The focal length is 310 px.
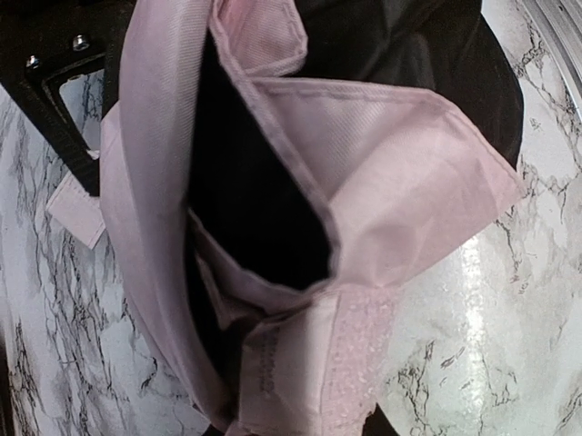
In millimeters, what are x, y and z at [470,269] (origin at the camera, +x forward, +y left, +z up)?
(115, -73, -19)

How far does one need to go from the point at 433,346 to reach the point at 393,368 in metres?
0.019

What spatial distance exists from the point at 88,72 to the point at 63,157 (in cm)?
4.3

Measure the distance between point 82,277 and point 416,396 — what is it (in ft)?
0.622

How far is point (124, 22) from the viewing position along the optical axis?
0.084 metres

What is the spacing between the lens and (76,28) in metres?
0.078

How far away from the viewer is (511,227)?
0.114 metres

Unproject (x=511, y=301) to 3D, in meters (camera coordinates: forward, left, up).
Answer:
(0.109, -0.094, -0.034)

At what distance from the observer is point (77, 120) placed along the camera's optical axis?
176 mm

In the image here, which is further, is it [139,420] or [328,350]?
[139,420]

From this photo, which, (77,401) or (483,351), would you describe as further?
(77,401)

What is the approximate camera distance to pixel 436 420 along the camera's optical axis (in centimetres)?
10.6

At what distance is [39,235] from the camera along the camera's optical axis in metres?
0.167

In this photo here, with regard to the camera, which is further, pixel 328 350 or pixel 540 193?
pixel 540 193

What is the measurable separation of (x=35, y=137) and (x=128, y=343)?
197 mm

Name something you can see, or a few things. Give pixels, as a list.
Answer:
- umbrella (381,173)

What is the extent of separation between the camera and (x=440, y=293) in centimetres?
11.6

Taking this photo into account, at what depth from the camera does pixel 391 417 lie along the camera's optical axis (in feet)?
0.362
